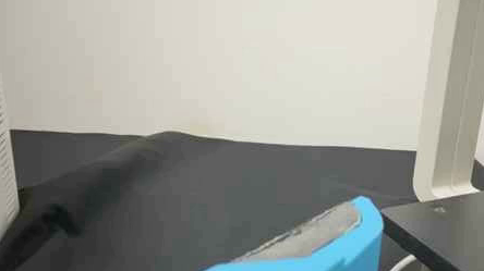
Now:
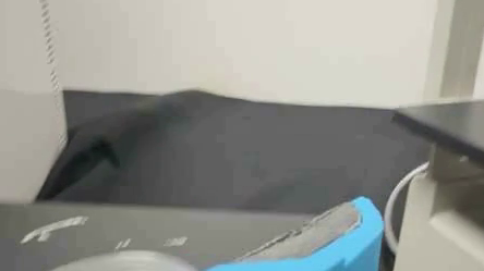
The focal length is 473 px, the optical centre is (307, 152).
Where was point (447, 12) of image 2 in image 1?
[438, 93]
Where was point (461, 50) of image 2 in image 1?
[455, 135]
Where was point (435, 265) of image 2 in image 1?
out of view
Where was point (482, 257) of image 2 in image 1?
out of view
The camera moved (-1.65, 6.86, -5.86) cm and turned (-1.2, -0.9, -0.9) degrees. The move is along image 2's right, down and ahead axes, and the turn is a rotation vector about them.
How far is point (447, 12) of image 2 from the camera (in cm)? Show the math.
In image 1: (438, 93)
Lens distortion: small
With the camera's turn undone = (438, 93) rotated by (1.2, 0.9, 0.9) degrees = (447, 85)
Disparity in y = 85 - 12 = 73 px
Pixels from centre = 85 - 152 = -67 px
Depth = (focal length × move down - pixels from centre × move ahead) / disparity = (473 × 6.86 - (-67) × (-5.86)) / 73 = (3244.78 - 392.62) / 73 = 2852.16 / 73 = 39.1 cm
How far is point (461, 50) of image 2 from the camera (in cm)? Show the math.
In image 1: (455, 135)
Lens distortion: small
With the camera's turn undone = (455, 135) rotated by (1.2, 0.9, 0.9) degrees = (464, 127)
Disparity in y = 127 - 50 = 77 px
Pixels from centre = 127 - 152 = -25 px
Depth = (focal length × move down - pixels from centre × move ahead) / disparity = (473 × 6.86 - (-25) × (-5.86)) / 77 = (3244.78 - 146.5) / 77 = 3098.28 / 77 = 40.2 cm
